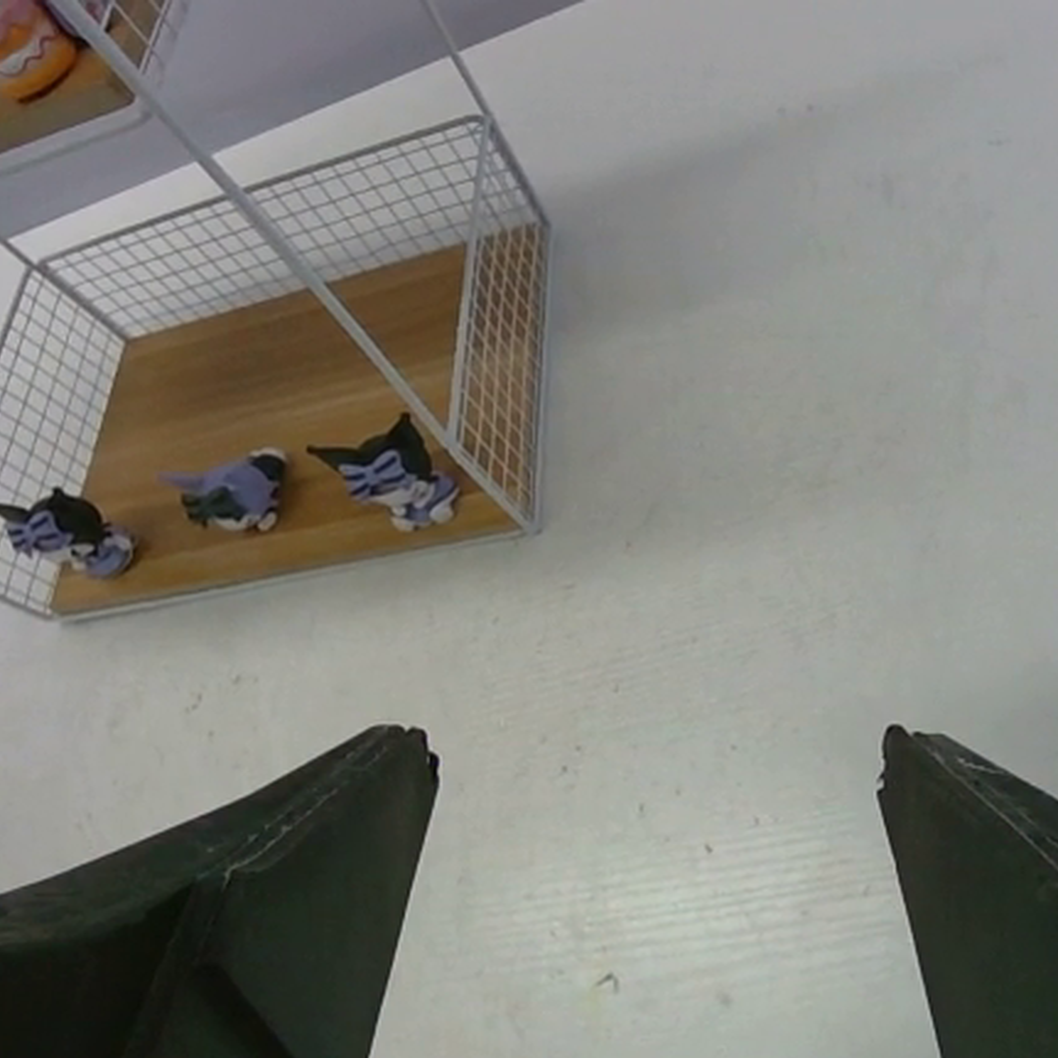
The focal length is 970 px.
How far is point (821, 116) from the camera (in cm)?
51.2
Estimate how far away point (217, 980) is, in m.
0.09
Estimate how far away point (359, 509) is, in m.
0.48
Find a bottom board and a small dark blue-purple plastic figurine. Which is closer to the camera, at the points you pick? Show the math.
Bottom board: at (227, 386), depth ≈ 55.4 cm
Small dark blue-purple plastic figurine: at (231, 497), depth ≈ 46.3 cm
Depths: 46.3 < 55.4
Closer to the camera: small dark blue-purple plastic figurine
